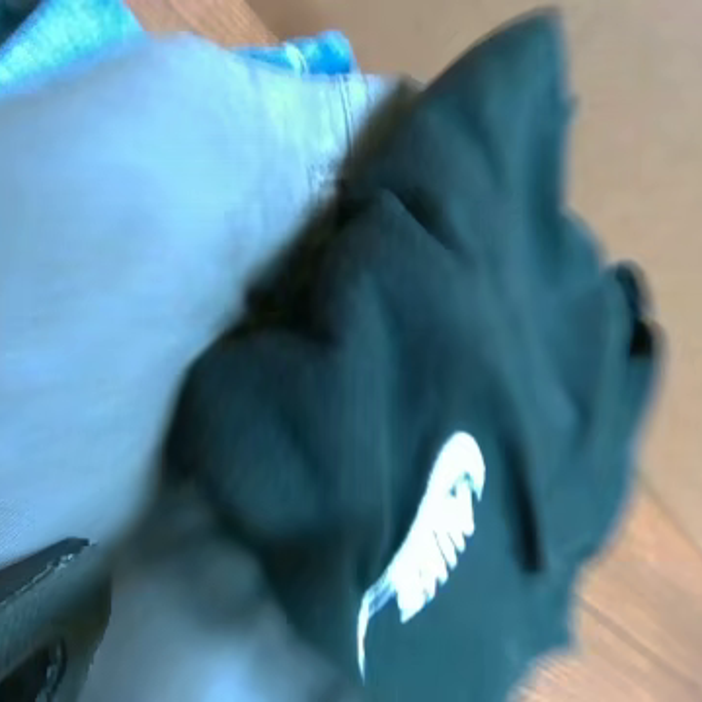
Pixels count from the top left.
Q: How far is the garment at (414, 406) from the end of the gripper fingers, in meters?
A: 0.041m
